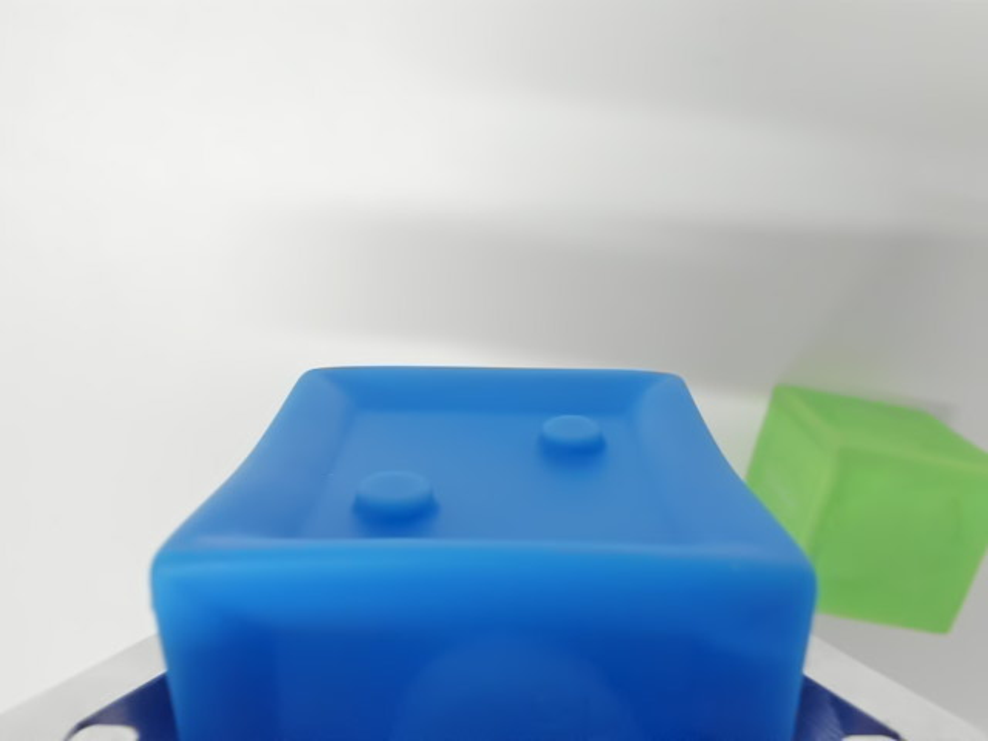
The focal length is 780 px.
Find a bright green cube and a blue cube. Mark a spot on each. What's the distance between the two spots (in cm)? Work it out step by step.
Bright green cube: pixel (876, 487), depth ~ 22.3 cm
Blue cube: pixel (399, 609), depth ~ 6.9 cm
Difference across the image ~ 11.5 cm
Depth difference = 22.3 - 6.9 = 15.4 cm
Total distance = sqrt(difference across the image**2 + depth difference**2) = sqrt(11.5**2 + 15.4**2) = 19.2 cm
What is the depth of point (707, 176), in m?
0.247
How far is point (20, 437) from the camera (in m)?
0.273
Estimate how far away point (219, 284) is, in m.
0.257
